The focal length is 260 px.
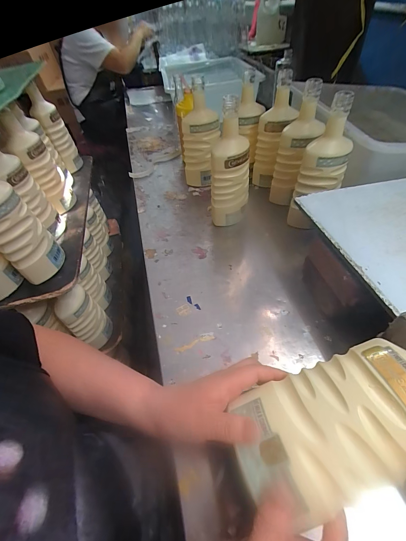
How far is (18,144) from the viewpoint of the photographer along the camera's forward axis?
1.684 feet

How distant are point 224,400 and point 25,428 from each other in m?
0.176

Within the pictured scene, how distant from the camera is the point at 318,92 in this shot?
1.589 ft

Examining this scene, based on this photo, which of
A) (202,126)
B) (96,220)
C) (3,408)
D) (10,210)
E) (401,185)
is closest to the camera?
(3,408)

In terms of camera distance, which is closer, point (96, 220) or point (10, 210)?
point (10, 210)

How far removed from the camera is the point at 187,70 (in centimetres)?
82.8

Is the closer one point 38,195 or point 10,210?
point 10,210

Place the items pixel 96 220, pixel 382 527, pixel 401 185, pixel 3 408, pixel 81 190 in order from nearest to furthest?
pixel 3 408 < pixel 382 527 < pixel 401 185 < pixel 81 190 < pixel 96 220

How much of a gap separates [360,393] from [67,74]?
1.456 meters

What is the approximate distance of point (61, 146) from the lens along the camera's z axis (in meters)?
0.682

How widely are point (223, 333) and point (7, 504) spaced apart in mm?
308

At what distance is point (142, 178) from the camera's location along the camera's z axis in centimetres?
75.1

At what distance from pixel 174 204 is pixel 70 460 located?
0.577 meters

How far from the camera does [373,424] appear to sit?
0.201m

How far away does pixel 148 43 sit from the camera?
85.9cm

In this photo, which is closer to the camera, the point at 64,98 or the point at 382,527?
the point at 382,527

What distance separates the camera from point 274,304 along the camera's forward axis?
461mm

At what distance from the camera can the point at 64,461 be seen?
21.9 centimetres

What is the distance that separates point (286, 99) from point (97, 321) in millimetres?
689

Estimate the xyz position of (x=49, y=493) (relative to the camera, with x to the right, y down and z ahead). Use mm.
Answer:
(-117, 170, 195)

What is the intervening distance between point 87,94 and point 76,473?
1.331m

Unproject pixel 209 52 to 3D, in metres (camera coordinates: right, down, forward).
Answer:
(0.019, -0.685, 0.802)

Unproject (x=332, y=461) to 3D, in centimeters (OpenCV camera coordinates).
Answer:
(10.1, 14.9, 19.9)
